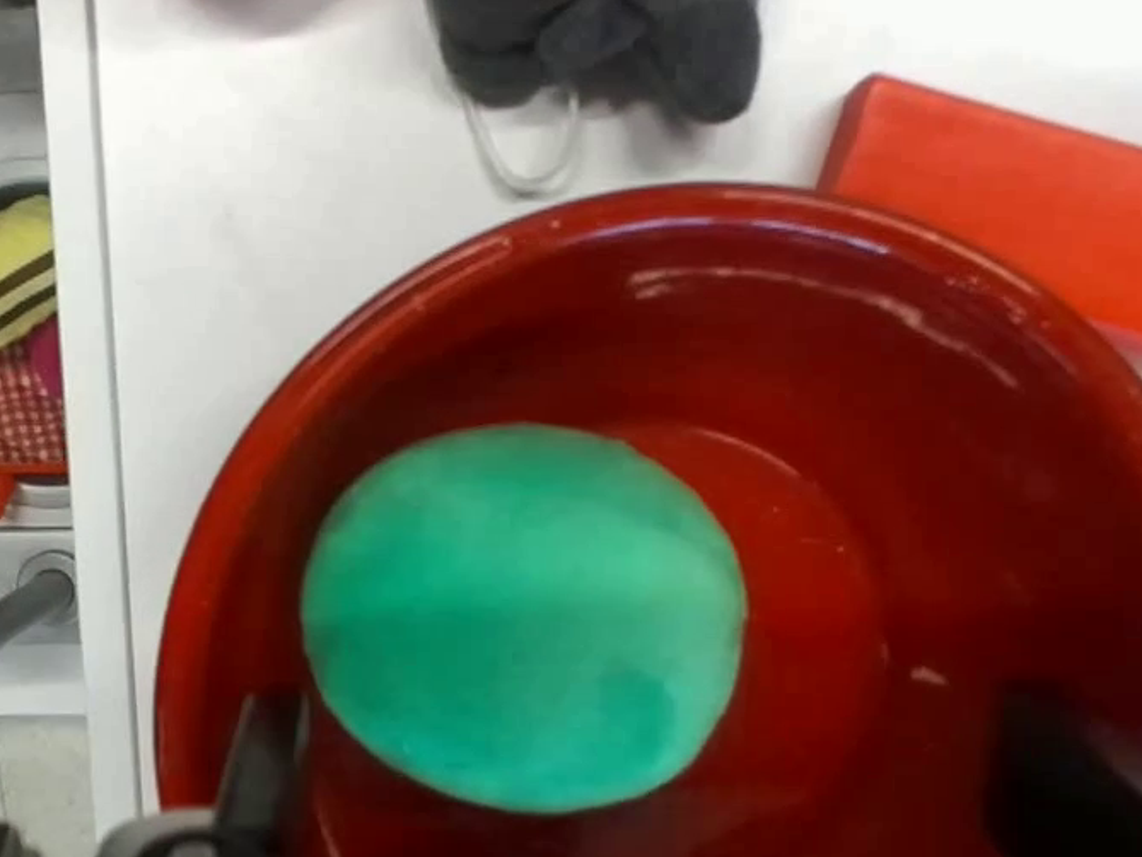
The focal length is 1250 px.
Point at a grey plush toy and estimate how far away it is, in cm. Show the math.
Position in the image: (661, 40)
Endpoints: (442, 52), (758, 52)
Size in the image = 758 - 442 = 316 px
Real size ~ 5.2 cm
Depth = focal length * real size / size in the image = 1250 * 5.2 / 316 = 20.6 cm
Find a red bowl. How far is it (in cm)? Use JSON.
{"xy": [927, 449], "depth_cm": 20.4}
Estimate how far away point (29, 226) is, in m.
0.594
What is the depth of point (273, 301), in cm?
22.8
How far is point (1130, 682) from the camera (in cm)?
18.9
